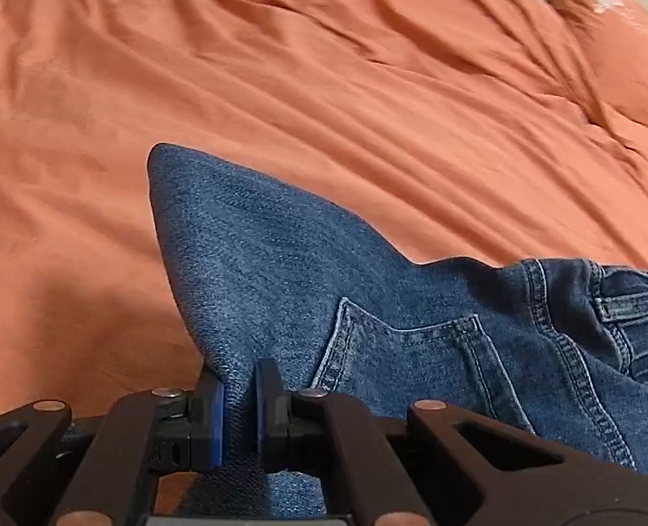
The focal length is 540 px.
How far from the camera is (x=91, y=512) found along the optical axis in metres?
0.059

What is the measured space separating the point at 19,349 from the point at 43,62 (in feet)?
1.054

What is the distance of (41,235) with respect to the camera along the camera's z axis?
0.304m

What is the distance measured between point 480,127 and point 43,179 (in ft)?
1.875

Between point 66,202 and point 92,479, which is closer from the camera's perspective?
point 92,479

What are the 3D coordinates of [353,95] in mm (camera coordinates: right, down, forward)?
(38, -192, 602)

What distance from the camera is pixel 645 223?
2.380 feet

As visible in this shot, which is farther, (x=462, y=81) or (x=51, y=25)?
(x=462, y=81)

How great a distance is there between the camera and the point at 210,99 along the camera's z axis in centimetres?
46.4

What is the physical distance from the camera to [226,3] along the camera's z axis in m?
0.672

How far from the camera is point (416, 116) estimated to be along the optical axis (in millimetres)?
639

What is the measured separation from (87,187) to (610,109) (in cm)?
99.8

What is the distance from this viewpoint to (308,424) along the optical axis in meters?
0.105

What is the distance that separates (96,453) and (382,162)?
45.6 centimetres

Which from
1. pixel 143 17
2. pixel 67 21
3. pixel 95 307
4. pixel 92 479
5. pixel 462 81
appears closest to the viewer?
pixel 92 479

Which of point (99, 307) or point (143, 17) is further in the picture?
point (143, 17)

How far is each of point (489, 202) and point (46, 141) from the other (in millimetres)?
442

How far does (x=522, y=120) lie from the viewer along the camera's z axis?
2.440 feet

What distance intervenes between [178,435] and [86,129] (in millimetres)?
358

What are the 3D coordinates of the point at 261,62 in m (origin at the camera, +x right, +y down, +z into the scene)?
(-0.064, -0.219, 0.558)

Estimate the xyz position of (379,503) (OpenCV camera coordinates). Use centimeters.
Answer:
(0.8, 3.2, 6.7)

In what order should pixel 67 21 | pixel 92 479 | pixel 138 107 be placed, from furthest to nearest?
pixel 67 21 → pixel 138 107 → pixel 92 479

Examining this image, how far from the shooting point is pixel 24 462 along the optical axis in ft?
0.221
